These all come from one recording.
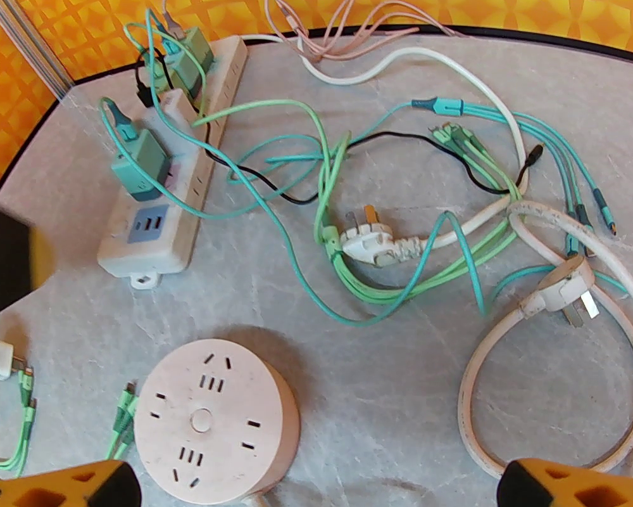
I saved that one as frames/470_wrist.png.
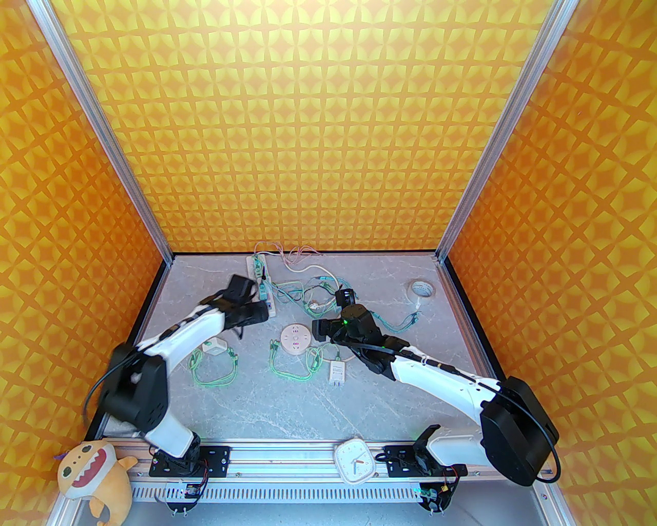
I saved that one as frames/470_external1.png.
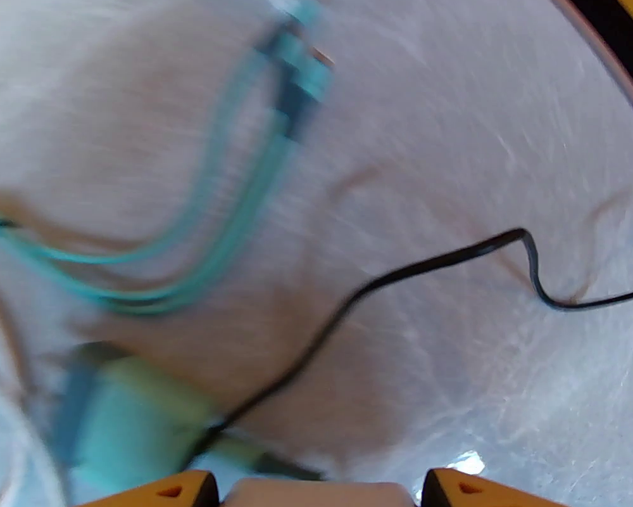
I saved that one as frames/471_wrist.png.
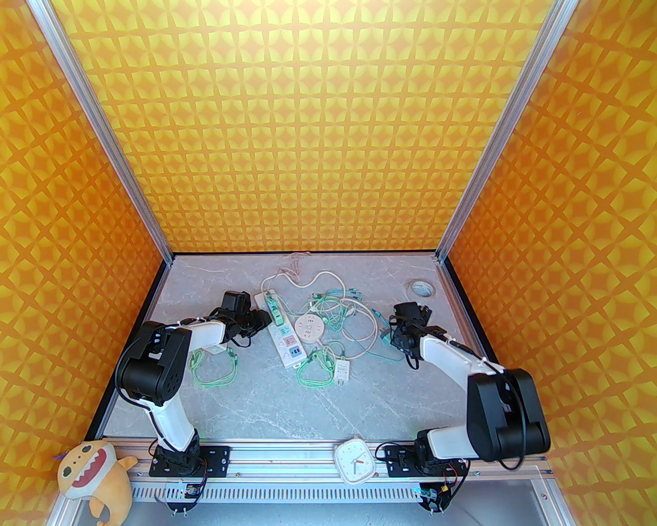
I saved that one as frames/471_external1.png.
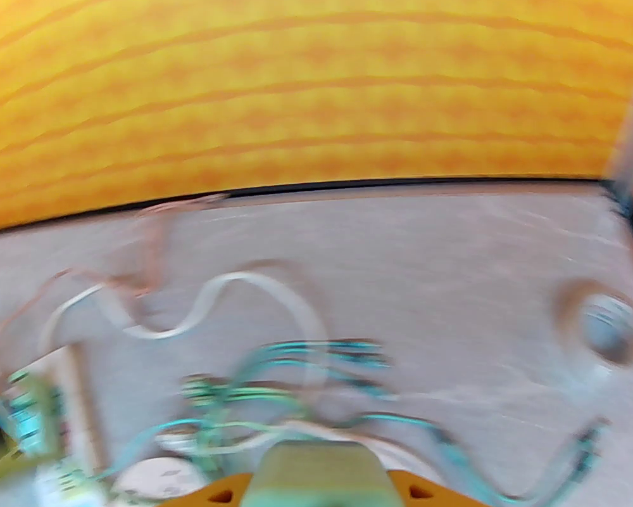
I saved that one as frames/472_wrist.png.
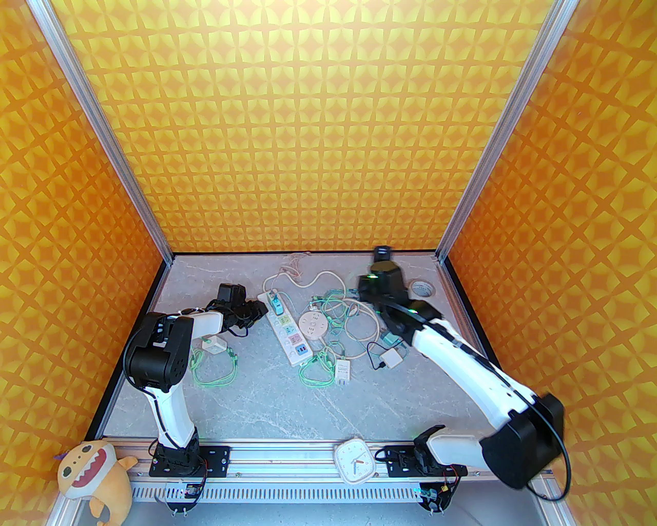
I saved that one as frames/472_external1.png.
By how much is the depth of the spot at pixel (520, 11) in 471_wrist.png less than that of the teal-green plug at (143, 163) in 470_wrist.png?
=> 14.3 centimetres
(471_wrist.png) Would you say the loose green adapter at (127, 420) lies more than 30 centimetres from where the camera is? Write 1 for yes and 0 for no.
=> 0
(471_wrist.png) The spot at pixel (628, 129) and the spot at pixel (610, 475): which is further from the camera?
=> the spot at pixel (628, 129)
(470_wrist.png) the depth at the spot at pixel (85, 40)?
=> 55.1 centimetres
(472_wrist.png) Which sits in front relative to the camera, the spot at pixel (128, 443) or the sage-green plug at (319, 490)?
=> the sage-green plug at (319, 490)
